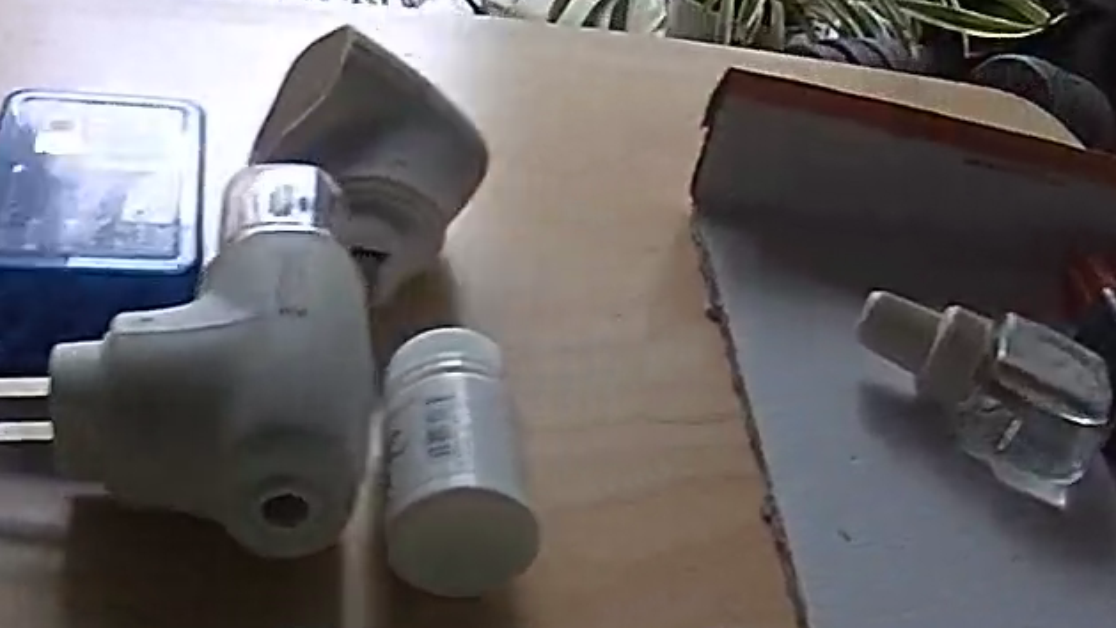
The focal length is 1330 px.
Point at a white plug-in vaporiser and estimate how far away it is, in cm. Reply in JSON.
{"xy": [231, 403], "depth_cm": 25.0}
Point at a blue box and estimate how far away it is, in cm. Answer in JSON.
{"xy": [84, 219], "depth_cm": 30.4}
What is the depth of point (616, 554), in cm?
30.2
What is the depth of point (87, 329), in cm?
29.8
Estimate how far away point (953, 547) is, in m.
0.327
